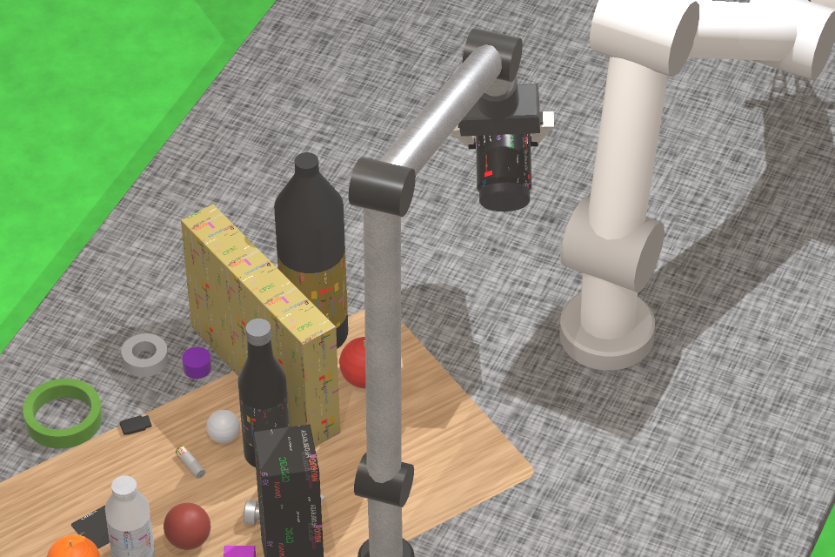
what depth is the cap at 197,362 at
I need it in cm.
About 347 cm

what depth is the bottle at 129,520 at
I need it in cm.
About 319 cm

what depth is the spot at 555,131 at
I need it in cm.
About 381 cm

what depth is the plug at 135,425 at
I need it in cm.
About 341 cm

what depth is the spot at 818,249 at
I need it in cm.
About 364 cm

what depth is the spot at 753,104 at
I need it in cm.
About 384 cm

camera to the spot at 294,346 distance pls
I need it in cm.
About 327 cm

